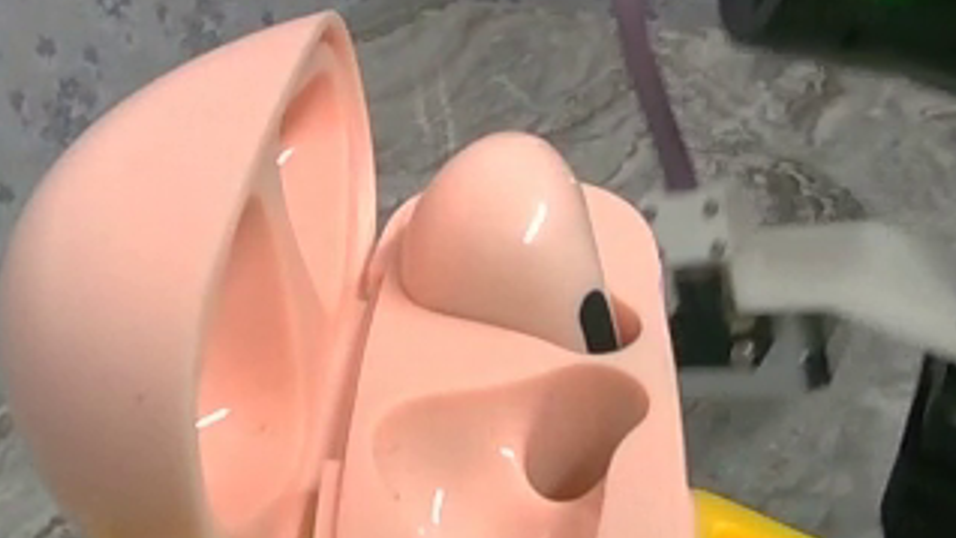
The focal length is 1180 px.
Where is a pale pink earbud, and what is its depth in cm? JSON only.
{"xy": [497, 244], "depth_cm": 7.8}
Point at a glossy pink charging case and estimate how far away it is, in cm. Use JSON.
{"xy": [235, 389], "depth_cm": 6.6}
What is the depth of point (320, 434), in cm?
7.0
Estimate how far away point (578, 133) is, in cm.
66.1
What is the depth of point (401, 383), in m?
0.072
